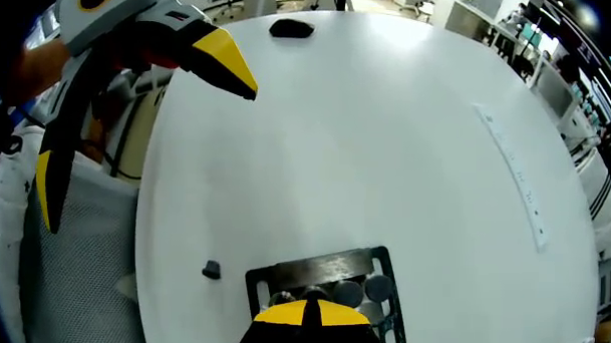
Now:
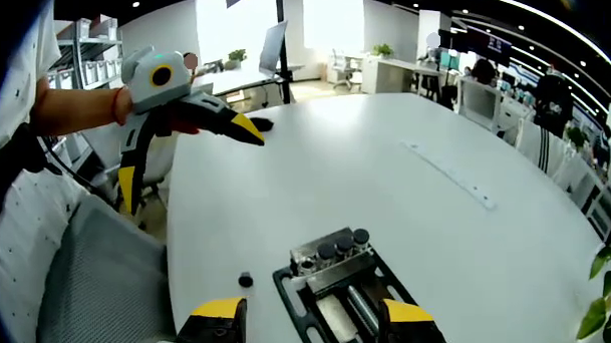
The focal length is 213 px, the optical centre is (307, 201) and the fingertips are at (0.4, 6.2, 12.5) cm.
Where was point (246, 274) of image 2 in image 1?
[214, 264]
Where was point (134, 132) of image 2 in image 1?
[64, 87]
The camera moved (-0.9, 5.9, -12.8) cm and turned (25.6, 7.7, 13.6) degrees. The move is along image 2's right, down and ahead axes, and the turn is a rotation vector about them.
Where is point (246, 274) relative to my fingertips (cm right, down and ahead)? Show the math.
Match in image 1: (214, 264)
Lens distortion: small
With the camera's turn undone = (214, 264) rotated by (-25.6, -7.7, -13.6) degrees = (178, 443)
Disparity in y = 443 - 274 = 169 px
Pixels from centre = 443 - 201 = 242 px
Depth = (focal length * move down - pixels from centre * move ahead) / disparity = (213 * 5.9 - 242 * (-12.8)) / 169 = (1256.7 - (-3097.6)) / 169 = 4354.3 / 169 = 25.8 cm
Right of the camera ≈ -7.9 cm
Down from the camera ≈ 9.5 cm
Offset = (right, down, depth) - fingertips = (-7.9, 9.5, 25.8) - (0.4, 6.2, 12.5) = (-8.3, 3.3, 13.3) cm
Between the fingers? no
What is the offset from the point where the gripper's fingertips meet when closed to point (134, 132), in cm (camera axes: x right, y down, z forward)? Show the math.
Match in image 1: (64, 87)
Lens distortion: too large to triangulate
Estimated depth ≈ 17.0 cm
Right of the camera ≈ -19.1 cm
Down from the camera ≈ -7.6 cm
Offset = (right, down, depth) - fingertips = (-19.1, -7.6, 17.0) - (0.4, 6.2, 12.5) = (-19.5, -13.8, 4.5) cm
Between the fingers? no
